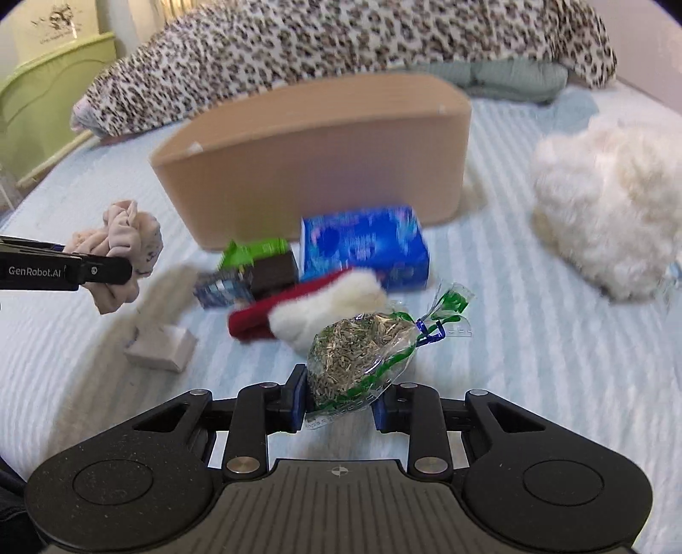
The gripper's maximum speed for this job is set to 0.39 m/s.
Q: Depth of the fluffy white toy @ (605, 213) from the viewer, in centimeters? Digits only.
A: 18
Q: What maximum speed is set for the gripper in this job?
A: The maximum speed is set to 0.39 m/s.
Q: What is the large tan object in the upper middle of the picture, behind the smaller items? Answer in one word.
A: Box
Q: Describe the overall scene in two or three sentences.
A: An assortment of items lies on a pale blue striped cloth, including a large tan box, a blue package and fluffy white items. A black gripper reaches in from the bottom of the view, and another black arm-like part comes in from the left. A leopard-print fabric and a green bin are in the background.
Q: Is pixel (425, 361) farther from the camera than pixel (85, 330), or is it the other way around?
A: pixel (85, 330)
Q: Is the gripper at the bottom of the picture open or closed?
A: It is partly closed, with its jaws around a clear plastic bag.
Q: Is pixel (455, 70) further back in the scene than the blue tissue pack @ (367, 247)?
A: Yes
